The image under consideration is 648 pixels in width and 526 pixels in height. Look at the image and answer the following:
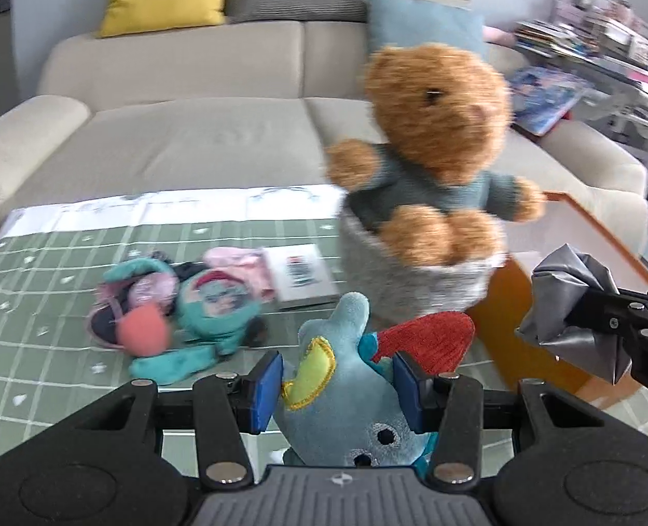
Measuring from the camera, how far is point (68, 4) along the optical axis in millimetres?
982

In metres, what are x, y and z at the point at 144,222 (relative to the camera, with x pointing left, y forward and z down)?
(0.277, 0.548, -0.062)

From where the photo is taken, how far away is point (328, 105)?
3.419ft

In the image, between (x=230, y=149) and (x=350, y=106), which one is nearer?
(x=230, y=149)

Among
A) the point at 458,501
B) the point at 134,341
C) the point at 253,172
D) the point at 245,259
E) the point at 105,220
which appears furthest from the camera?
the point at 253,172

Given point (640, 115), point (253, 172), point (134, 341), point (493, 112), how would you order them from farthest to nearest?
1. point (640, 115)
2. point (253, 172)
3. point (134, 341)
4. point (493, 112)

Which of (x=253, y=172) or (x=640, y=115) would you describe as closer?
(x=253, y=172)

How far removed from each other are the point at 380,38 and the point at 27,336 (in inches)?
47.82

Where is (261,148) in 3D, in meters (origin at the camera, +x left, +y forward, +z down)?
(0.131, 0.774, -0.238)

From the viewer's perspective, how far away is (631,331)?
0.352 feet

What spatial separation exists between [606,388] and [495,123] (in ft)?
0.870

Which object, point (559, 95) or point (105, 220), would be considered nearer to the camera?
point (105, 220)

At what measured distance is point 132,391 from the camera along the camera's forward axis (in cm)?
8.9

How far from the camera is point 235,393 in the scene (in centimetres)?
10.2

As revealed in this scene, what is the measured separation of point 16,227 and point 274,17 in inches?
39.96

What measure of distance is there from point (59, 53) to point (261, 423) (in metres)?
1.486

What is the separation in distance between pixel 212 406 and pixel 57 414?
0.331 metres

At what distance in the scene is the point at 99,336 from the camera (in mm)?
361

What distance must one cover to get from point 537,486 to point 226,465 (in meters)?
0.055

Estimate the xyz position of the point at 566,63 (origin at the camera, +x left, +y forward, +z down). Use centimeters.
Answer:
(-95.1, 116.0, -80.5)

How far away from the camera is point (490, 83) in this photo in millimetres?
249

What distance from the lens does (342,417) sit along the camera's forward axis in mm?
122

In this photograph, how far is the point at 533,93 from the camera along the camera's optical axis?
1061mm
